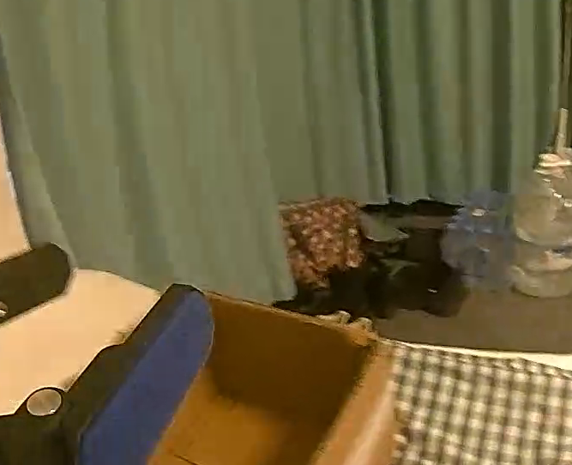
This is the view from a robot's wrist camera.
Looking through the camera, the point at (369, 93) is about 6.8 ft away.
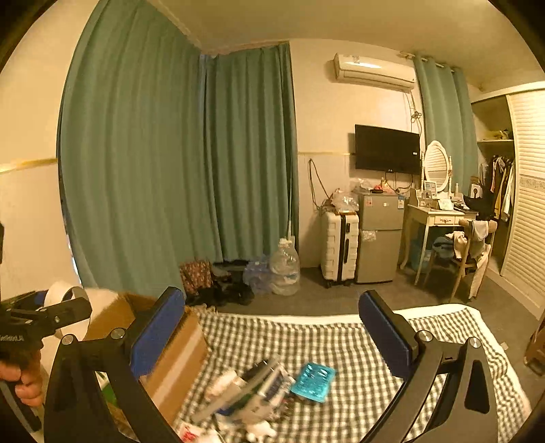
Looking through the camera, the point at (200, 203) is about 6.3 ft away.
